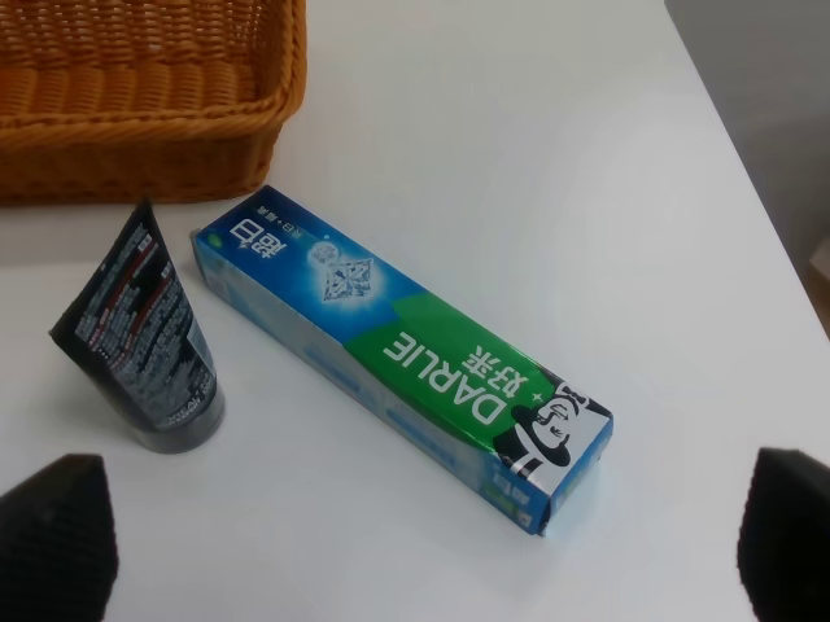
Query: Distance from the jaw tips to the black tube at (131, 331) along the approach axis?
A) 8 inches B) 4 inches
Result: A)
Query: Estimate the left/right move needed to align the gripper with the black tube at (131, 331).
A) left: 5 inches B) right: 5 inches
Result: A)
